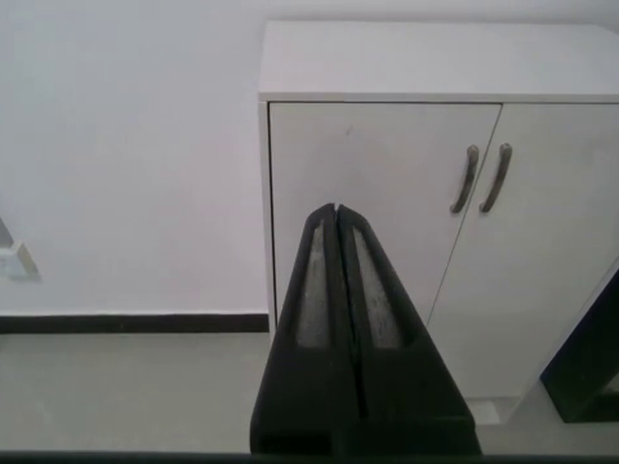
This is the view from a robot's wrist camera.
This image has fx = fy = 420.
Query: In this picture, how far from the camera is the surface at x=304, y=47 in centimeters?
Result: Maybe 49.1 cm.
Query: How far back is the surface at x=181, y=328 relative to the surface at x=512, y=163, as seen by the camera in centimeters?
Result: 54.2 cm behind.
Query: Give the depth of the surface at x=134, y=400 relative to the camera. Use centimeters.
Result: The surface at x=134, y=400 sits about 90.2 cm away.
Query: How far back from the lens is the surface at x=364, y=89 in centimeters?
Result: Maybe 39.4 cm.
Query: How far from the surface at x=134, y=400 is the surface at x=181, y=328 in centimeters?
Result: 18.3 cm
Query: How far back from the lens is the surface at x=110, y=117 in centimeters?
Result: 66.9 cm from the camera.
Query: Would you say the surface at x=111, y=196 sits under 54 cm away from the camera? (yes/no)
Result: no
